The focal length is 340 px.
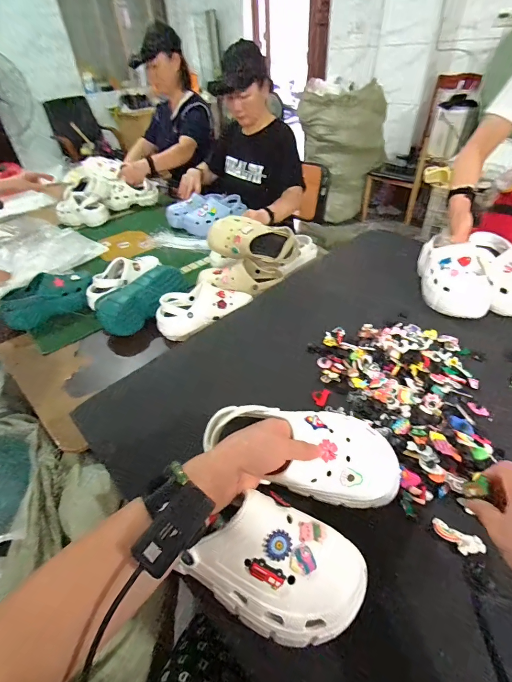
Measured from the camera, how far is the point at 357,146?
233.0 cm

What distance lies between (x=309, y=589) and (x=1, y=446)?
62.5 centimetres

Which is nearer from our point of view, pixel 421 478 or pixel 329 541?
pixel 329 541

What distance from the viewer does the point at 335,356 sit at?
2.092ft

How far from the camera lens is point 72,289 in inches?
36.64

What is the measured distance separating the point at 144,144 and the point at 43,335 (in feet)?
4.277

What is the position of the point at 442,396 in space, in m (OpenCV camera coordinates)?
(0.306, 0.091, 0.550)

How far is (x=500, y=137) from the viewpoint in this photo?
80.1 centimetres

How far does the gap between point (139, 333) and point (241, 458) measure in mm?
662

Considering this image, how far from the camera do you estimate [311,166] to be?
4.980ft

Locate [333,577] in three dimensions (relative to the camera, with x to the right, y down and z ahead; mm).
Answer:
(74, 225, 320)

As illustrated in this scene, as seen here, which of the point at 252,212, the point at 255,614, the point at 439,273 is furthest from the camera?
the point at 252,212

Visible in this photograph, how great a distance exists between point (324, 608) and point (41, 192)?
5.346ft

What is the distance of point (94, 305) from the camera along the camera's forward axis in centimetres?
87.7

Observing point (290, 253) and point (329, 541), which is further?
point (290, 253)

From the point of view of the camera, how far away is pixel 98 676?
495 mm

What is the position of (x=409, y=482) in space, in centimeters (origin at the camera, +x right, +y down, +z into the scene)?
(20.6, 18.9, 44.9)

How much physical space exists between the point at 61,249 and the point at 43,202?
0.482 meters

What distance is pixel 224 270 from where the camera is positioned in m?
0.934

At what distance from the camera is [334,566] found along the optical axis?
324 millimetres

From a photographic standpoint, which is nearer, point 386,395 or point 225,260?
point 386,395

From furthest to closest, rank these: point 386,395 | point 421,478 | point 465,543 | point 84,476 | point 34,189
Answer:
point 34,189 > point 84,476 > point 386,395 > point 421,478 > point 465,543

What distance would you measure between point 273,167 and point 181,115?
63.5 cm
